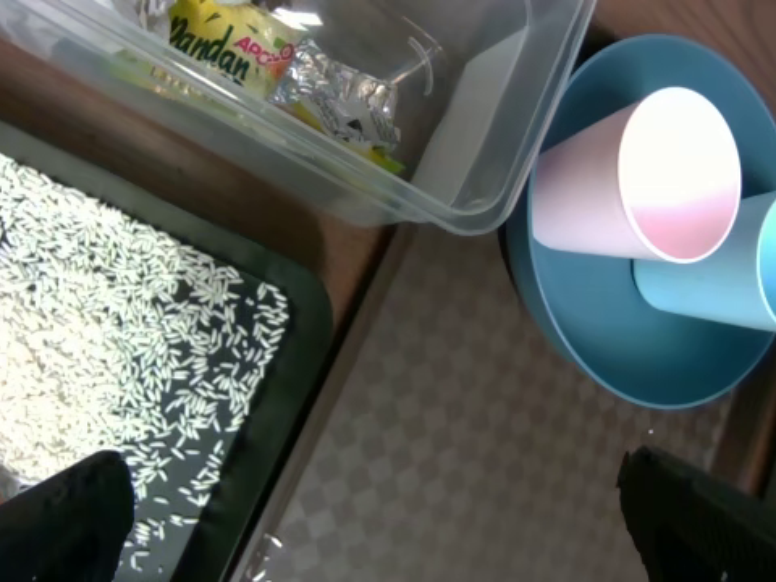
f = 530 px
Say right or left: where are the gripper jaws relative to the blue plate at pixel [665, 358] in the photo?
Answer: left
The spot occupied by the blue plate at pixel [665, 358] is where the light-blue cup at pixel [721, 293] needs to end up; what move in the camera's left/right, up/down and forward/back directions gets it there? Measure in centimetres. Round it.
Answer: left 0 cm, then down 4 cm, then forward 5 cm
Would the fingertips undershoot the level of the pink cup at pixel [621, 196] were the gripper moved 6.4 cm forward along its axis? Reply YES or NO.
Answer: YES
Where is the light-blue cup at pixel [721, 293] vertically in the frame compared to the pink cup at pixel [621, 196], up or down?
Answer: down
To line up with the pink cup at pixel [621, 196], should the gripper sidestep left or right?
Answer: right
